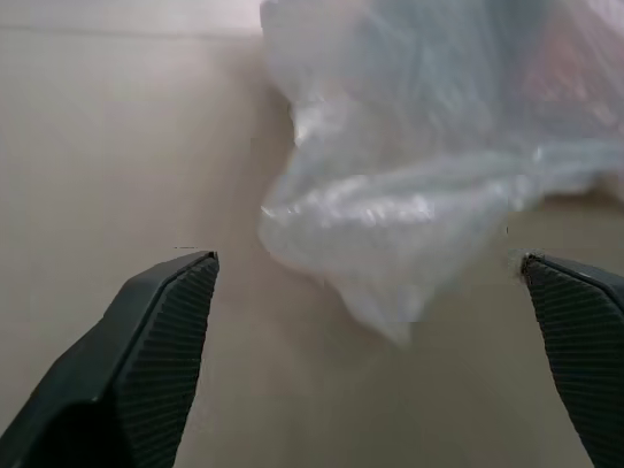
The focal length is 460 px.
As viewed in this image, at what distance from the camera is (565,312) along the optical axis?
0.085m

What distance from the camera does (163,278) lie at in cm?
7.7

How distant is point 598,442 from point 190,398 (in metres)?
0.073

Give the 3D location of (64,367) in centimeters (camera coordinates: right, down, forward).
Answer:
(-3.3, 1.8, 6.1)

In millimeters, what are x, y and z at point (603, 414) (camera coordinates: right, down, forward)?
(47, 29, 71)

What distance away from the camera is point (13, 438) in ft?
0.179

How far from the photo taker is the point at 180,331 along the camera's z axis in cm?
8.0

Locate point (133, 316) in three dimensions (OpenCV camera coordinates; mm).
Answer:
(-26, 12, 68)

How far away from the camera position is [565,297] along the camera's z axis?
85 millimetres

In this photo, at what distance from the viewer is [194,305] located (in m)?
0.089

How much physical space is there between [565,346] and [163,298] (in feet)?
0.240

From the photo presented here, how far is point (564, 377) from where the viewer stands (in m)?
0.084

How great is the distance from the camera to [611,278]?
76 mm

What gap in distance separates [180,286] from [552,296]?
0.236 ft

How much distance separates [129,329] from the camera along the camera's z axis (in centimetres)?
6.5
